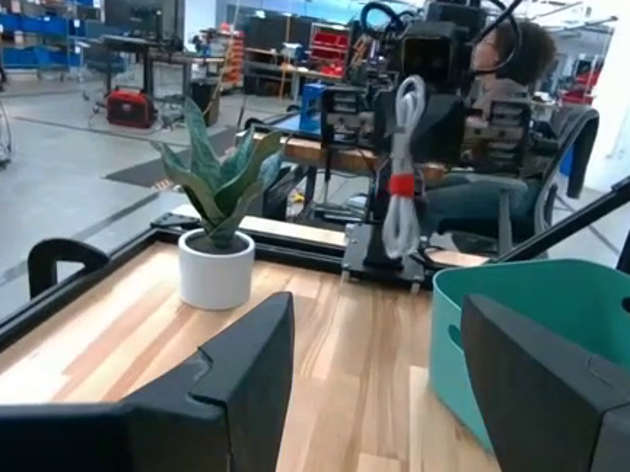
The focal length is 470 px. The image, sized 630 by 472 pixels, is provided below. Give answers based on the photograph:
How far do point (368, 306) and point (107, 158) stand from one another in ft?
13.442

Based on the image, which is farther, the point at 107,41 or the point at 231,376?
the point at 107,41

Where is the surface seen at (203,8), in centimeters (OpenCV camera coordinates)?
(-112.2, -231.0, 483.7)

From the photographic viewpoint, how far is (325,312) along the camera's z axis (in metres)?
0.634

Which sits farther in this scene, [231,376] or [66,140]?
[66,140]

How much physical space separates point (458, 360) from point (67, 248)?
20.08 inches

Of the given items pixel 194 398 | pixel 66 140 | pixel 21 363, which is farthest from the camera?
pixel 66 140

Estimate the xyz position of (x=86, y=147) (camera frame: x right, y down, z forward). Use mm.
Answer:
(-2080, -808, 4451)

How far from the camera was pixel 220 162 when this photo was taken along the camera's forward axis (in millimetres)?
608

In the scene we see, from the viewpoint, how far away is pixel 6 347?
50.2 centimetres

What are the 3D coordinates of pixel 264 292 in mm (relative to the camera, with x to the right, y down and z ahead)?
(-69, 79, 669)

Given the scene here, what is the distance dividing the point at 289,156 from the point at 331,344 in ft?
4.197

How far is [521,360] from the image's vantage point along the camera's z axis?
2.97 inches

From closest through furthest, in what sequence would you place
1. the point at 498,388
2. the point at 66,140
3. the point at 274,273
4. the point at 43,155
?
the point at 498,388
the point at 274,273
the point at 43,155
the point at 66,140

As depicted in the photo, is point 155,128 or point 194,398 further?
point 155,128

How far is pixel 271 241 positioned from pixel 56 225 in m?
2.453

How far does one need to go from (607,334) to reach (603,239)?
3.323 meters

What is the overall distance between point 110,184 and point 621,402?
3.860 meters

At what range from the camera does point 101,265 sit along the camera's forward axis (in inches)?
25.60

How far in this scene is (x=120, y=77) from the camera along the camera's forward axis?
5416 mm

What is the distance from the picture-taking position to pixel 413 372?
1.743ft

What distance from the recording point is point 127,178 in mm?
3722

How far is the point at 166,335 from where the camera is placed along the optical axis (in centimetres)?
55.1
